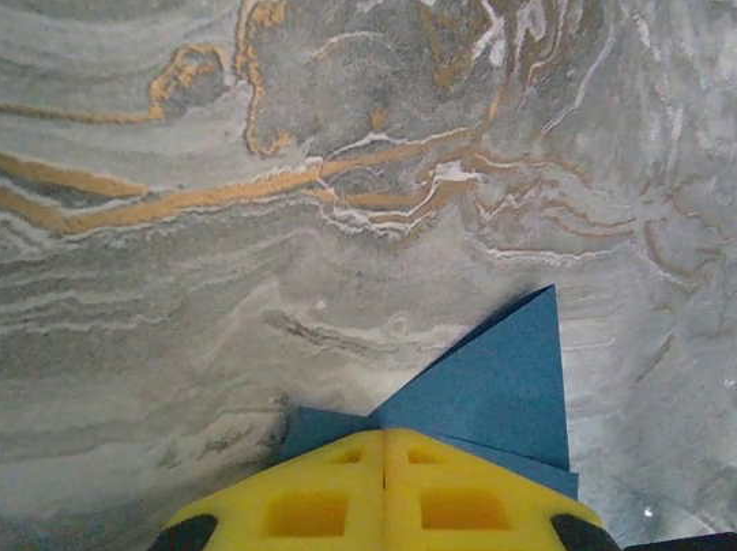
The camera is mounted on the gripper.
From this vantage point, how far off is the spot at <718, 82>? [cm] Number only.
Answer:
14.7
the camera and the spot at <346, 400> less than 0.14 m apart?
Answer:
Yes
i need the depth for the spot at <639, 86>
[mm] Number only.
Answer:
121
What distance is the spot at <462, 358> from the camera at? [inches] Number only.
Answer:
4.0
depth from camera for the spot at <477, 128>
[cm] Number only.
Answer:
9.1
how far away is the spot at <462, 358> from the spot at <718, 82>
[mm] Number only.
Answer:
116
